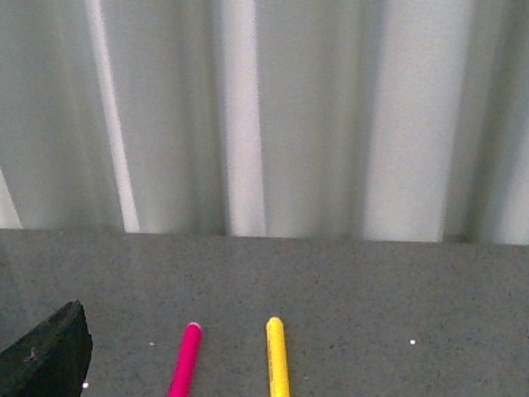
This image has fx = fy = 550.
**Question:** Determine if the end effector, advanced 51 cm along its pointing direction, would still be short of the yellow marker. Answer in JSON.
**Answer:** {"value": false}

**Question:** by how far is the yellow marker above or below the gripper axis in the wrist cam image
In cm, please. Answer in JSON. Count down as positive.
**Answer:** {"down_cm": 28.5}

